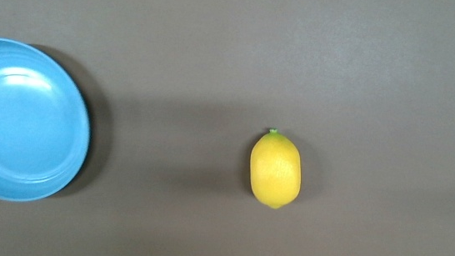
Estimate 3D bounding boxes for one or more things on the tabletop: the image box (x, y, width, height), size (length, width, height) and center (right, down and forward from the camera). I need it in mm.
- yellow lemon: [250, 128, 51, 80]; [84, 54, 59]; [56, 45, 374] mm

